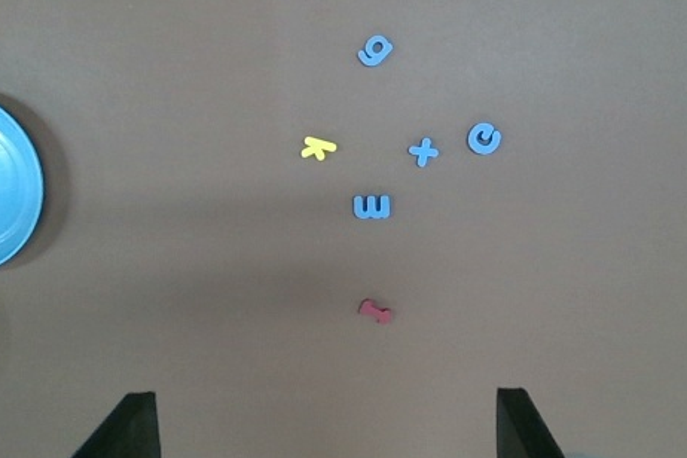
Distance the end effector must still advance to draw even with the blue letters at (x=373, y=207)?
43.8 cm more.
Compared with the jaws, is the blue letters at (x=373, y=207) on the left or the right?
Right, I think.
